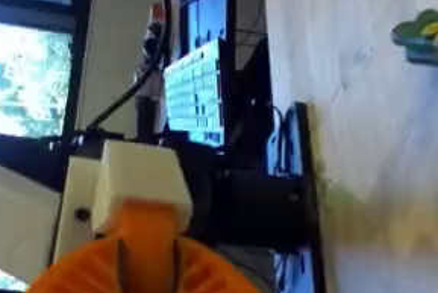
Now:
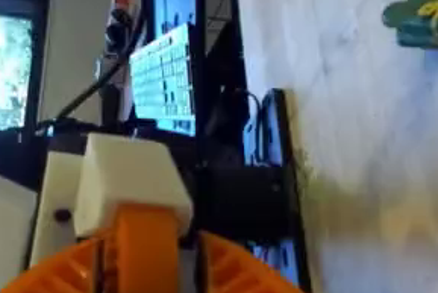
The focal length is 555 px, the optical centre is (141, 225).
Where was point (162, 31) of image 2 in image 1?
[195, 45]
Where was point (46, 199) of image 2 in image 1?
[67, 200]
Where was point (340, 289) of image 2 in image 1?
out of view
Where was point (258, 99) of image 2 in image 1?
[281, 112]
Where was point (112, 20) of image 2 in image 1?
[150, 34]
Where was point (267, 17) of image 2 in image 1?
[293, 33]
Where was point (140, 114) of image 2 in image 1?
[173, 126]
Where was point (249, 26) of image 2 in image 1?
[275, 42]
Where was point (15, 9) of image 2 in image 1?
[57, 24]
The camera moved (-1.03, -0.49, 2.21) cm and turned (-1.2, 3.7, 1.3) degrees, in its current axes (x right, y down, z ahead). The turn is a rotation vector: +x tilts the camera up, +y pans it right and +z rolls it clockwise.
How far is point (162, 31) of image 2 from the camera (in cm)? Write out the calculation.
In image 1: (195, 45)
Lens distortion: small
Without the rotation = (195, 45) rotated by (1.2, -3.7, -1.3) degrees = (155, 32)
Parallax in x = 155 - 162 = -7 px, too small to triangulate
Estimated depth ~ 94.2 cm
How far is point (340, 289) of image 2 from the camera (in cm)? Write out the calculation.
In image 1: out of view, so can't triangulate
Estimated depth ~ 35.9 cm
